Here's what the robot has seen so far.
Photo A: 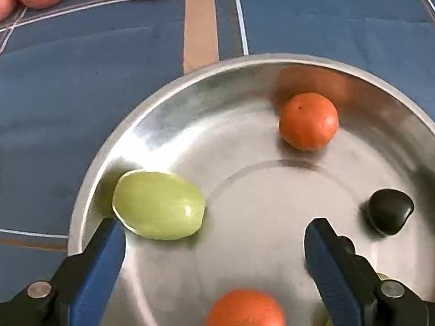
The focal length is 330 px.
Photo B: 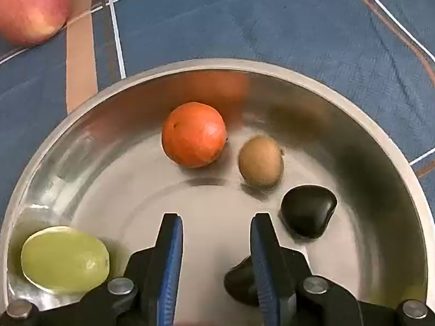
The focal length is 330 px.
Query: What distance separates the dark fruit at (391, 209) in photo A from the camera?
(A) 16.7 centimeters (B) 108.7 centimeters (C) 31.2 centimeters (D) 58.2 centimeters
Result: (A) 16.7 centimeters
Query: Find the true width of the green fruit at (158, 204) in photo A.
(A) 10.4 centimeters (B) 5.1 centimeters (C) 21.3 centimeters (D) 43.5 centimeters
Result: (B) 5.1 centimeters
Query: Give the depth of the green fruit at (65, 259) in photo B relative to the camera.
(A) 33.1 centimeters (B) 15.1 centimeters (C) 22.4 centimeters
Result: (B) 15.1 centimeters
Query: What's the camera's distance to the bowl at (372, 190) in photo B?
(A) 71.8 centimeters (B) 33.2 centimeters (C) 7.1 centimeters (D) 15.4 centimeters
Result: (D) 15.4 centimeters
